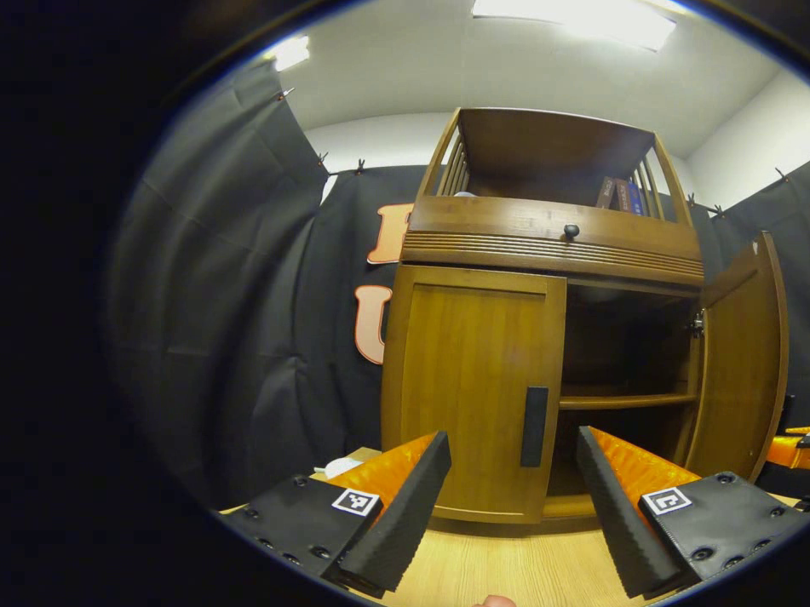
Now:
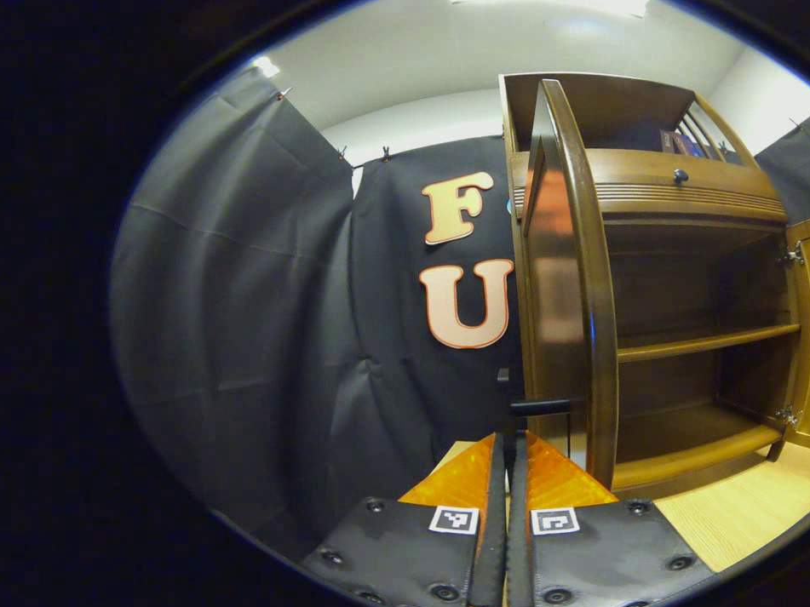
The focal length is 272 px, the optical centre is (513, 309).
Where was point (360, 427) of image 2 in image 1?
[283, 414]
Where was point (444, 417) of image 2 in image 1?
[356, 424]
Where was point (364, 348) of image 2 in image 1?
[296, 346]
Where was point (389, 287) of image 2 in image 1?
[331, 295]
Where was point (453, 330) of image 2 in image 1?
[373, 346]
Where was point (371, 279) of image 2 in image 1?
[315, 285]
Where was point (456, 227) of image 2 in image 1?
[396, 251]
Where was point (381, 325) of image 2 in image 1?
[315, 328]
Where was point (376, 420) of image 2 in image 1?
[297, 411]
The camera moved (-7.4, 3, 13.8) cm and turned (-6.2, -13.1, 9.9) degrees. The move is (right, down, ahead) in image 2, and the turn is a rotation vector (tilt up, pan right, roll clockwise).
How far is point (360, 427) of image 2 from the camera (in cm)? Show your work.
Match in image 1: (283, 414)
Lens distortion: too large to triangulate
Estimated depth ≈ 71.2 cm
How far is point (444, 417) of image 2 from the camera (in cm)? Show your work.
Match in image 1: (356, 424)
Lens distortion: too large to triangulate
Estimated depth ≈ 82.1 cm
